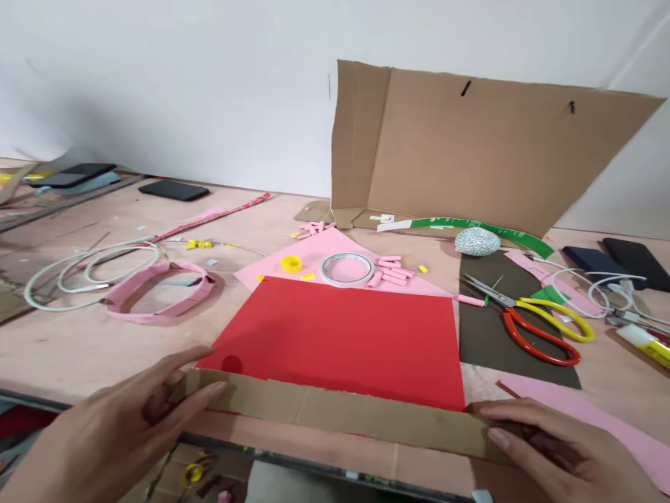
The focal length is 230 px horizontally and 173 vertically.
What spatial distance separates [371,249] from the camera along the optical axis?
0.453 m

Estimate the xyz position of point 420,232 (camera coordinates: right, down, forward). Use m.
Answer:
(0.186, -0.055, 0.488)

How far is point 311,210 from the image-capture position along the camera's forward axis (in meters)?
0.567

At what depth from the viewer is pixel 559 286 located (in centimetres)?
36.6

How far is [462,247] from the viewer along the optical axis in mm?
413

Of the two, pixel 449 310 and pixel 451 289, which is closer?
pixel 449 310

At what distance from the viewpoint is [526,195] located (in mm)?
413

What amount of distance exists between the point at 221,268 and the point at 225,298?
8.1cm

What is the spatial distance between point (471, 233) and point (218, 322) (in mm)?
450

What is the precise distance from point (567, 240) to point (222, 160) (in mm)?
940

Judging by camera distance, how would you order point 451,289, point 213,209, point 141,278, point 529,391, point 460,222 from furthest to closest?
point 213,209
point 460,222
point 141,278
point 451,289
point 529,391

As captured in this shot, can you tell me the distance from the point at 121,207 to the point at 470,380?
31.42 inches

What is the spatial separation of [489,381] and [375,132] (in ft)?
1.775

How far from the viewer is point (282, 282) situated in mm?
399

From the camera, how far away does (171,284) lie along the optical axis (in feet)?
1.335

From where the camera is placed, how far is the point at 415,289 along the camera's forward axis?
1.178ft

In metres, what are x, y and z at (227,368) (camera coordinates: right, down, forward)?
(-0.121, 0.177, 0.293)

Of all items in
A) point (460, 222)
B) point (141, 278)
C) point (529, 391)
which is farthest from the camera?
point (460, 222)

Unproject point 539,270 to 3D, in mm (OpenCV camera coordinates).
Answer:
(390, 48, 394)

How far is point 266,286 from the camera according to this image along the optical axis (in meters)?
0.394

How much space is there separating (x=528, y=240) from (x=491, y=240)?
121 mm

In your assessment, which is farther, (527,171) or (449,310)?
(527,171)
